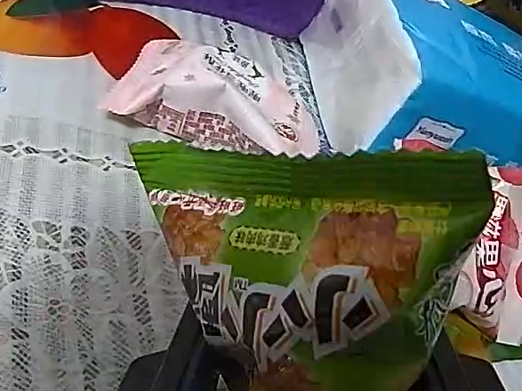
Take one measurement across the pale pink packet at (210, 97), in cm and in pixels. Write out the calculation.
Physical size: about 6.9 cm
Opposite edges: (130, 68), (318, 136)
Apparent size = sqrt((318 - 130)^2 + (136 - 68)^2) = 200 px
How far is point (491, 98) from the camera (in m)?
0.19
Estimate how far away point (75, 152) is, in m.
0.15
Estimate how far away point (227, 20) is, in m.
0.24
